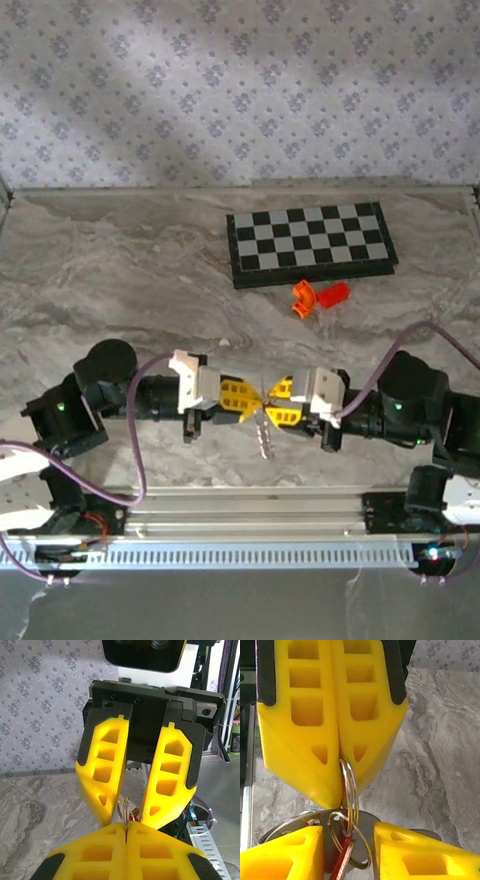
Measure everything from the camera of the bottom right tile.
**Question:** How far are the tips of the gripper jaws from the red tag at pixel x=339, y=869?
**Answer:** 1.0 cm

